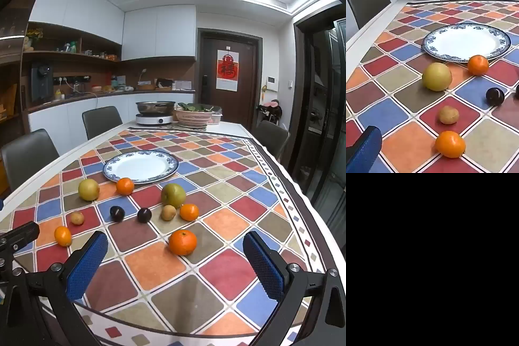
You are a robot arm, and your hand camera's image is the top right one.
The width of the yellow pear located at column 437, row 76 is two inches.
The estimated distance from the yellow pear located at column 437, row 76 to the blue-rimmed plate located at column 500, row 37 is ten inches.
